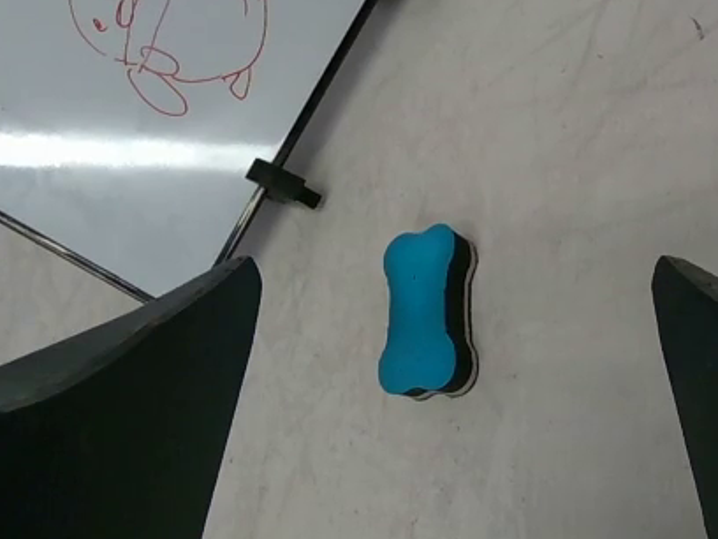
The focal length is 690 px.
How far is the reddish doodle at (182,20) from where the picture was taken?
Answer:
The depth of the reddish doodle at (182,20) is 40.3 centimetres.
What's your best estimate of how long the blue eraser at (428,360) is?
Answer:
Measured end to end, the blue eraser at (428,360) is approximately 7.3 centimetres.
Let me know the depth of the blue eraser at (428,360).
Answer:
The distance between the lens and the blue eraser at (428,360) is 28.2 centimetres.
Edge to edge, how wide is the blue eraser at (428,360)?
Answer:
Side to side, the width of the blue eraser at (428,360) is about 3.5 centimetres.
